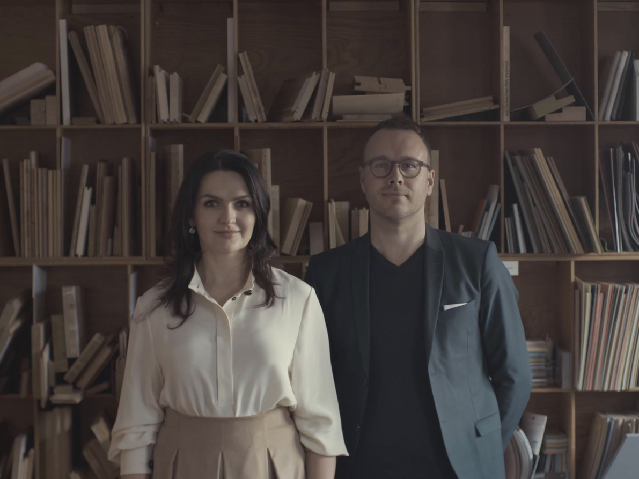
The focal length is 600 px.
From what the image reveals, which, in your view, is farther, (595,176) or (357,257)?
(595,176)

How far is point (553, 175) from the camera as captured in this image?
273 cm

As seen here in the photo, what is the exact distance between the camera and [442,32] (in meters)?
2.99

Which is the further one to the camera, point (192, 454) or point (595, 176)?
point (595, 176)

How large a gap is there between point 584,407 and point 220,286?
2214 millimetres

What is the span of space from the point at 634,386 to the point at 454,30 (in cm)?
189

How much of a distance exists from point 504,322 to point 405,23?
1622mm

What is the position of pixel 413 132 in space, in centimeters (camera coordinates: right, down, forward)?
(32, -36, 204)

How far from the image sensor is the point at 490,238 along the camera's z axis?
279cm

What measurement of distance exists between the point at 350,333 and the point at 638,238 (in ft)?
5.22

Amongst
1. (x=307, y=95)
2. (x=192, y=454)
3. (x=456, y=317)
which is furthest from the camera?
(x=307, y=95)

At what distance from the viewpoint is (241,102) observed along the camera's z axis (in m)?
2.82

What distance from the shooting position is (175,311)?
1.61 metres

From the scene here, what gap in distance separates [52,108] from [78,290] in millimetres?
847

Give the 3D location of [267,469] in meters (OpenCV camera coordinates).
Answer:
(-0.14, 0.61, 1.59)

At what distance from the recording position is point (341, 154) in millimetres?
2968

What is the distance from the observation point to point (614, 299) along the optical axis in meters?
2.71

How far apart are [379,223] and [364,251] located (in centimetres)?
11

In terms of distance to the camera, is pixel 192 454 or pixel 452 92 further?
pixel 452 92

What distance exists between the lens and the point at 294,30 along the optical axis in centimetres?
297

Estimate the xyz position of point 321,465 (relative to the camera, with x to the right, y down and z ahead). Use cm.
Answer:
(0, 61, 163)

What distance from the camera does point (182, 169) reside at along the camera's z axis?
9.08 feet

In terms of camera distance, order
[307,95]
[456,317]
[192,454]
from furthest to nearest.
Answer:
[307,95]
[456,317]
[192,454]
